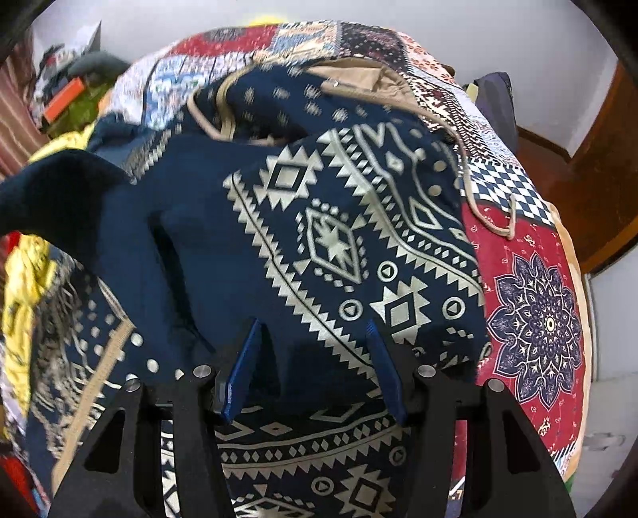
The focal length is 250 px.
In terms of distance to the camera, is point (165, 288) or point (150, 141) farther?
point (150, 141)

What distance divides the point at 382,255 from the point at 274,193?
0.07m

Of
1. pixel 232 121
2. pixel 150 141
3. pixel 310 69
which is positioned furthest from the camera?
pixel 310 69

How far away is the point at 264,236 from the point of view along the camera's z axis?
128 millimetres

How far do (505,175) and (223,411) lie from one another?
1.032 ft

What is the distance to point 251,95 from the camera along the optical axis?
14.2 cm

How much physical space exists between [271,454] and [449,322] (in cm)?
10.6

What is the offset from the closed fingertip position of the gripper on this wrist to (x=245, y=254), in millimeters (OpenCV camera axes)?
(-37, -42, 0)

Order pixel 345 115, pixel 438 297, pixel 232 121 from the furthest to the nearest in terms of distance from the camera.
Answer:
pixel 232 121
pixel 345 115
pixel 438 297

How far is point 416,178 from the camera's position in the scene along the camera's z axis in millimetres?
122

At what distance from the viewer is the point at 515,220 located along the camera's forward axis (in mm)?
154

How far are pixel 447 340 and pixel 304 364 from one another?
6.7cm

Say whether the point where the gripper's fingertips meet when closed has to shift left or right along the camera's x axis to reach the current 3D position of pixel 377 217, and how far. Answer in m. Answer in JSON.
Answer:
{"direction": "right", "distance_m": 0.032}

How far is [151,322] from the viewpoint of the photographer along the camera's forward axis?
125 mm

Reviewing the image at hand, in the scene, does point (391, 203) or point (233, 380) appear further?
point (391, 203)

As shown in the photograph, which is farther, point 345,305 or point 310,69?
point 310,69

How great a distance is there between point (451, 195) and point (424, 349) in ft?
0.31

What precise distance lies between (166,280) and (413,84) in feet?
1.37

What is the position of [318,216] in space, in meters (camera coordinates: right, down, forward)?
(0.003, -0.024, 0.122)

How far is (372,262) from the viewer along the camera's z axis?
120 millimetres

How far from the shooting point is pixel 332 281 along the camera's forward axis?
0.12 m

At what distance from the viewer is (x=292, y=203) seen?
126 millimetres

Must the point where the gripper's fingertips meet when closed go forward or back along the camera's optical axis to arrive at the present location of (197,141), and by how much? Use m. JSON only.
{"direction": "forward", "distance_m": 0.034}

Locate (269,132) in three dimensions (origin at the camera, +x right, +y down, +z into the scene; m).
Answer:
(-0.031, -0.095, 0.159)

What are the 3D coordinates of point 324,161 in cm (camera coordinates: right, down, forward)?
(0.7, -5.4, 12.1)

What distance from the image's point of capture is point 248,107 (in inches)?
5.88

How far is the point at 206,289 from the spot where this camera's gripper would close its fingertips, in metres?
0.07
